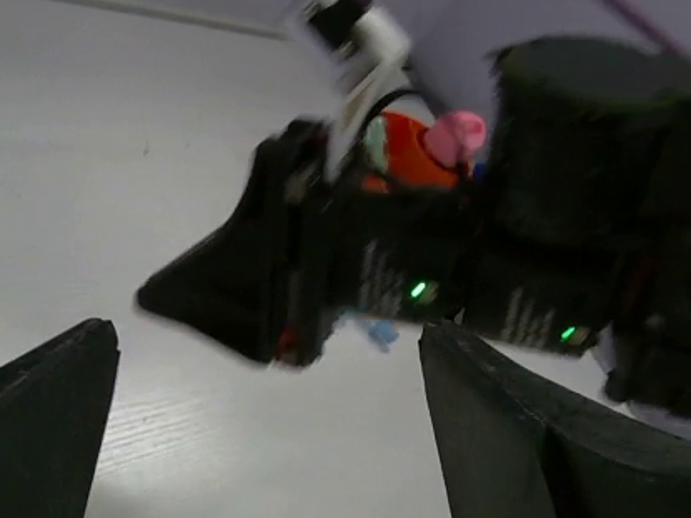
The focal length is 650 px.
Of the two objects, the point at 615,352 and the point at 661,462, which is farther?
the point at 615,352

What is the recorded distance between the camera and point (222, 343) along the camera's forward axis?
286 mm

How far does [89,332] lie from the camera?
129 millimetres

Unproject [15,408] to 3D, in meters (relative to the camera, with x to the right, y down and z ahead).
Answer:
(-0.050, 0.023, 0.094)

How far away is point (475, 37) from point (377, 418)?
24.03 inches

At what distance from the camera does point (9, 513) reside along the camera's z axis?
9.2 centimetres

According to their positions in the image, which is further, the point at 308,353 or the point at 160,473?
the point at 160,473

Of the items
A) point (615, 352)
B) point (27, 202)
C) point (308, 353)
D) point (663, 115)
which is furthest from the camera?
point (27, 202)

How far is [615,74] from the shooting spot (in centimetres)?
20.0

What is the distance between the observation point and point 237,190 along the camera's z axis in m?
0.58

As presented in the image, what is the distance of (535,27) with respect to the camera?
0.85m

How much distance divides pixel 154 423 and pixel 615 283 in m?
0.29

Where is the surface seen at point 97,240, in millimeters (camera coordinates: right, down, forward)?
(-181, -13, 461)

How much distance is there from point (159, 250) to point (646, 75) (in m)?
0.37

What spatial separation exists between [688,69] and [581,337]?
0.09m

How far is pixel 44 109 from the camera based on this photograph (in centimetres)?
50.6

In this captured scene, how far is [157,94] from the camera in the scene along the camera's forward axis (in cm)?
59.5

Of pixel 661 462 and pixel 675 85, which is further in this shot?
pixel 675 85

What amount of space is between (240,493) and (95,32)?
44.5cm

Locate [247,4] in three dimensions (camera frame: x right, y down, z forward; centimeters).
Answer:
(-11.7, -30.2, 76.5)

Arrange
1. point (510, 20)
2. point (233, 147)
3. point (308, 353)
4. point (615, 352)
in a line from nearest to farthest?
1. point (615, 352)
2. point (308, 353)
3. point (233, 147)
4. point (510, 20)

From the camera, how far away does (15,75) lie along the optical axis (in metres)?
0.51

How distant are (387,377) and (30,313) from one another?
284 millimetres
